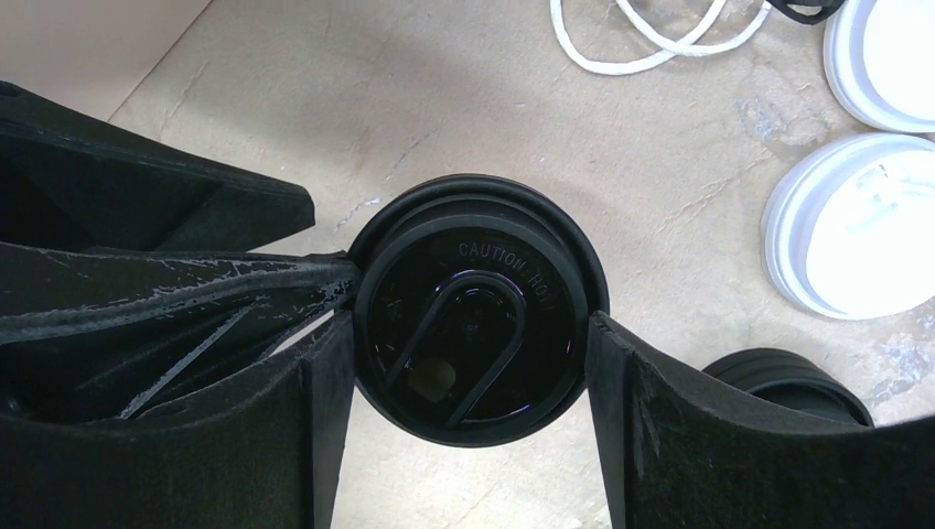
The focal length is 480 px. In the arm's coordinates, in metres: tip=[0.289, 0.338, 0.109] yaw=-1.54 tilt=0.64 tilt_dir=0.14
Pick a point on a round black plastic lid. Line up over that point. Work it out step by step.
Round black plastic lid: at (482, 292)
Where the gripper would land: (471, 321)
Gap right in the picture: about 0.003 m
Gap up in the picture: about 0.012 m
Picture right, in the arm's axes = (cos(yaw), sin(yaw)) = (cos(-1.54), sin(-1.54)) = (0.031, -1.000)
Picture up, in the arm's axes = (-sin(yaw), cos(yaw)) = (1.000, 0.031)
Move = gap right * picture right + gap up * picture up = 0.003 * (0.031, -1.000) + 0.012 * (1.000, 0.031) = (0.012, -0.003) m
Target = tip + move = (0.289, 0.338) + (0.012, -0.003) = (0.301, 0.335) m
Distance to move = sqrt(0.012^2 + (-0.003)^2) = 0.012 m
Lined up already (within 0.02 m)? 0.012 < 0.02, so yes
